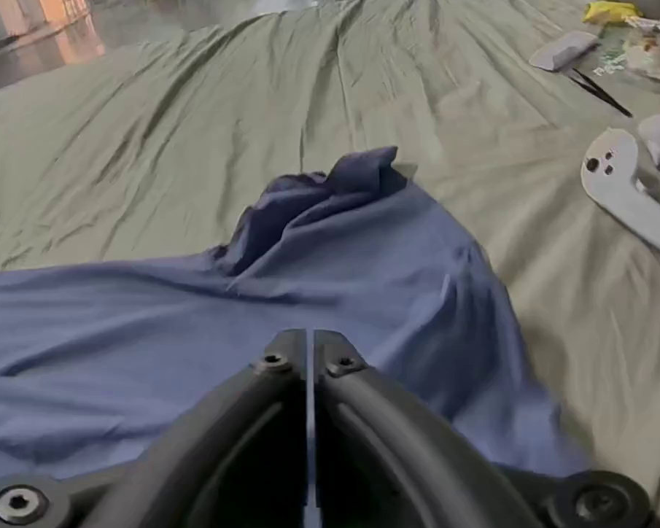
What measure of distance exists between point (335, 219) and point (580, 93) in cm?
36.9

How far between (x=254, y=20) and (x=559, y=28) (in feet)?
2.303

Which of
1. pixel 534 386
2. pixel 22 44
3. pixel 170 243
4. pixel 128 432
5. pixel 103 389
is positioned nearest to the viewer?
pixel 534 386

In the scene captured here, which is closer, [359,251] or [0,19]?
[359,251]

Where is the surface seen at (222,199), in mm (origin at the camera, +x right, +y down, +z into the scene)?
(-111, -65, 417)

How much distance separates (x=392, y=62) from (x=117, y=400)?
564mm

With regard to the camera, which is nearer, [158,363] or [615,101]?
[158,363]

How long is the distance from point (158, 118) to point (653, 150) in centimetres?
65.9

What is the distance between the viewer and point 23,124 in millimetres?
698

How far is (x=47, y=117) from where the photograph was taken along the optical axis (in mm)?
694

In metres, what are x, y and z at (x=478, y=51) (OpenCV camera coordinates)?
(0.238, -0.317, 0.555)

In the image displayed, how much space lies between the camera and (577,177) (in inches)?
13.77

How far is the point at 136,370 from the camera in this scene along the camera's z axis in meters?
0.295

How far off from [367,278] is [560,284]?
0.148 m

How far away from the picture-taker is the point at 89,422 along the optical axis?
26.0 centimetres

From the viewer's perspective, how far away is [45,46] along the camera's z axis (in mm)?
4055

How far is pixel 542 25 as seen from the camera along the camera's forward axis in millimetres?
589

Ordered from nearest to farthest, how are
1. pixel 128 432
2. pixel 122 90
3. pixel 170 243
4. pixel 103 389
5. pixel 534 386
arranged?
pixel 534 386, pixel 128 432, pixel 103 389, pixel 170 243, pixel 122 90

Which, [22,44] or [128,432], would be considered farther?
[22,44]

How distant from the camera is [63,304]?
34.4 cm

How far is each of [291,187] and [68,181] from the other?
344 mm

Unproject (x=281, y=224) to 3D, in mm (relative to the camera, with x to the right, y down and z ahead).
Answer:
(-42, -33, 352)

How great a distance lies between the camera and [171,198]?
1.408 feet
